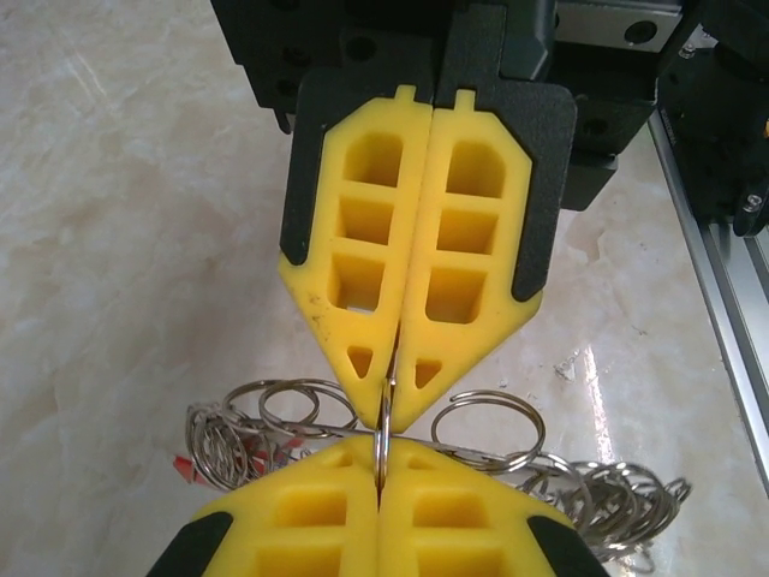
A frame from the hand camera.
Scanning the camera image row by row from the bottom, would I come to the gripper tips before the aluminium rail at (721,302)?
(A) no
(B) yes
B
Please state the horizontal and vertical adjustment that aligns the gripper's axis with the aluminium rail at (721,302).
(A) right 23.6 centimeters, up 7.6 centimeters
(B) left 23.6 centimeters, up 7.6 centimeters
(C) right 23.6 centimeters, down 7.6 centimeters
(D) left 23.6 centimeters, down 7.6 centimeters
C
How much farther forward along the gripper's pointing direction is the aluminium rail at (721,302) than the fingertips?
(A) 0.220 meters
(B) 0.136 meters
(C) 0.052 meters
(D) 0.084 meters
A
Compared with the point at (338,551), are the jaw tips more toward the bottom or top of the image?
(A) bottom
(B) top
B
